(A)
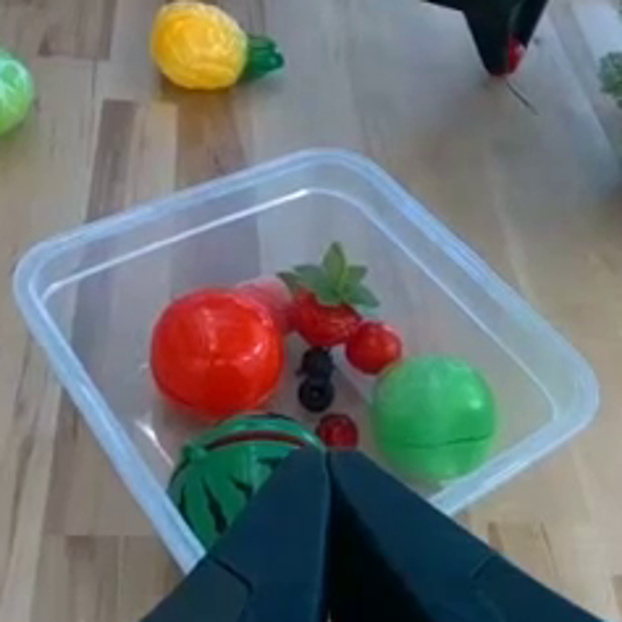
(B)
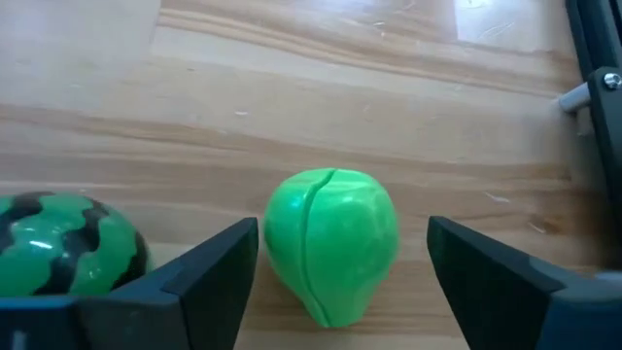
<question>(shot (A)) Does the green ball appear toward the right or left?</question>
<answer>Right</answer>
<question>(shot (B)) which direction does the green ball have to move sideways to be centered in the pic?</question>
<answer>Right</answer>
